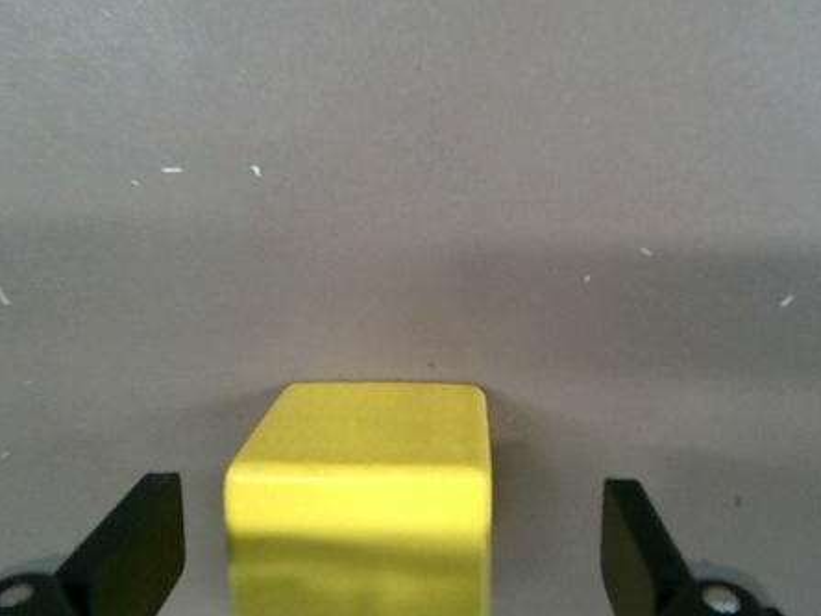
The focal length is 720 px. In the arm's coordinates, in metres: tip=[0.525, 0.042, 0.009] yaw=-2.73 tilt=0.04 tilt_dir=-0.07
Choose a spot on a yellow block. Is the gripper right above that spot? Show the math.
Yellow block: pixel (357, 492)
Spot straight below the gripper: (399, 496)
Gap right in the image ≈ -0.005 m
Gap up in the image ≈ 0.016 m
Image right, in the arm's axes = (cos(yaw), sin(yaw)) = (cos(-2.73), sin(-2.73)) = (-0.916, -0.400)
Image up, in the arm's axes = (-sin(yaw), cos(yaw)) = (0.400, -0.916)
Move = gap right * image right + gap up * image up = -0.005 * (-0.916, -0.400) + 0.016 * (0.400, -0.916) = (0.011, -0.013) m
Target = tip + move = (0.525, 0.042) + (0.011, -0.013) = (0.536, 0.029) m
Length of the move = sqrt(0.011^2 + (-0.013)^2) = 0.017 m
Lined up (within 0.02 m)? 0.017 < 0.02, so yes
